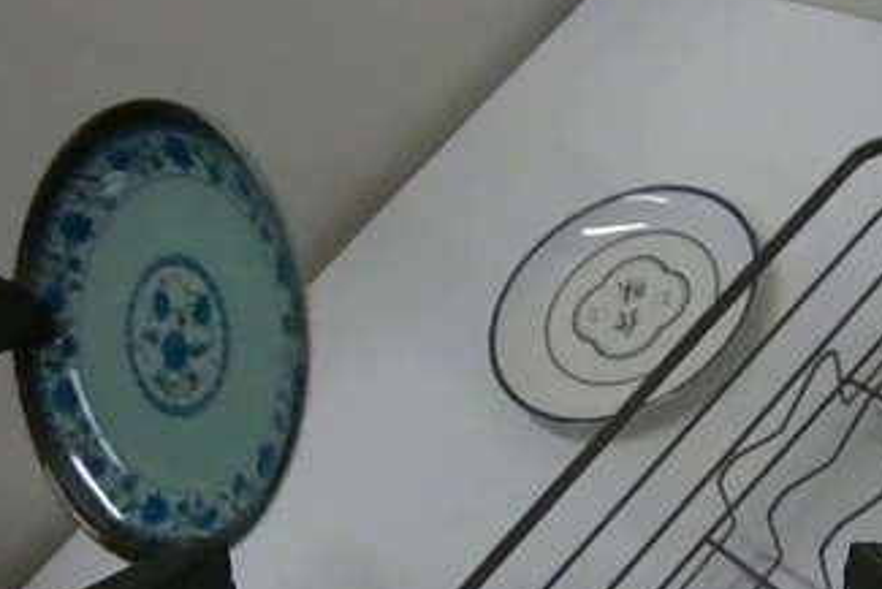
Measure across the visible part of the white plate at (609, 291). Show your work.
Physical size ≈ 17.8 cm
Opposite edges: (514, 397), (699, 191)
Size in the image = √((699 − 514)² + (397 − 191)²) = 277 px
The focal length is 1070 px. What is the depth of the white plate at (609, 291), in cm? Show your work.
Distance from the camera = focal length × physical size ÷ size in the image = 1070 × 17.8 ÷ 277 = 68.8 cm
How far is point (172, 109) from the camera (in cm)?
33.0
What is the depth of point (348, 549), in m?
0.670
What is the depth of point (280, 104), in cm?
79.1
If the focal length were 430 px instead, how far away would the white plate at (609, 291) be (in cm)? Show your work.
Distance from the camera = focal length × physical size ÷ size in the image = 430 × 17.8 ÷ 277 = 27.6 cm
